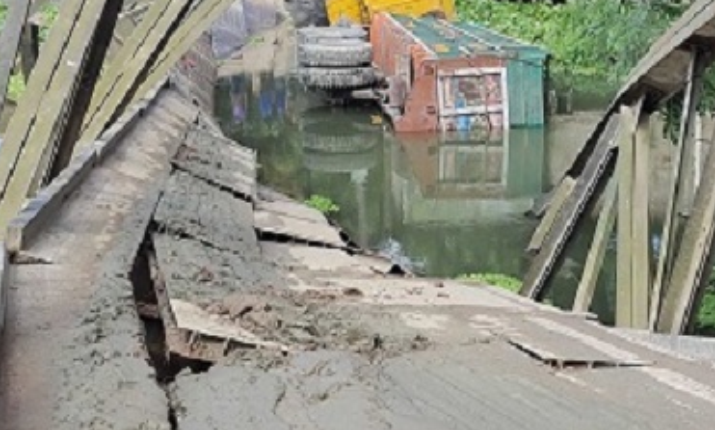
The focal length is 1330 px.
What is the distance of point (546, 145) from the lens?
16.7m

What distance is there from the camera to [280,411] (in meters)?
3.11

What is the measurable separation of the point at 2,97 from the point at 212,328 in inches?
59.5

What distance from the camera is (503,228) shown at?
45.5 feet

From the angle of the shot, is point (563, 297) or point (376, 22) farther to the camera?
point (376, 22)

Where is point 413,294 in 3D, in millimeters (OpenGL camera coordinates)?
(213, -301, -5110)

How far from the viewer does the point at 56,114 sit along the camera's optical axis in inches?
213

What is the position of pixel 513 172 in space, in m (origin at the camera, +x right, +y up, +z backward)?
(1.86, 0.51, -15.85)

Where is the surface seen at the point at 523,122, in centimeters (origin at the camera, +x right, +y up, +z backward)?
(212, 119, -1705)

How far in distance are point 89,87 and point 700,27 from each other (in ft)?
9.11

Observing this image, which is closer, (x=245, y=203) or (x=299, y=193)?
(x=245, y=203)

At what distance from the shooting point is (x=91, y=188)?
257 inches

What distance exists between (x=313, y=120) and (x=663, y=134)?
27.8 feet

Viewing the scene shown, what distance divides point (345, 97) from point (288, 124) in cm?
100

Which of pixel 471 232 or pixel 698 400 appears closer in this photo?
pixel 698 400

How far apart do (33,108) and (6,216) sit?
0.45 metres

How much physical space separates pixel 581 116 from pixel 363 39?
10.8 ft

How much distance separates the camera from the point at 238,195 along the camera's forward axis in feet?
24.9

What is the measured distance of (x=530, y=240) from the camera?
12.8 metres

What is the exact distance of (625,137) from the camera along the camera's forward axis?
6.83 meters

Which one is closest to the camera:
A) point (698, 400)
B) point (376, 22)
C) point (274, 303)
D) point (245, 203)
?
point (698, 400)

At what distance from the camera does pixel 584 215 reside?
7.89 metres

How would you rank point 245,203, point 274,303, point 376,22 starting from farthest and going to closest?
point 376,22
point 245,203
point 274,303
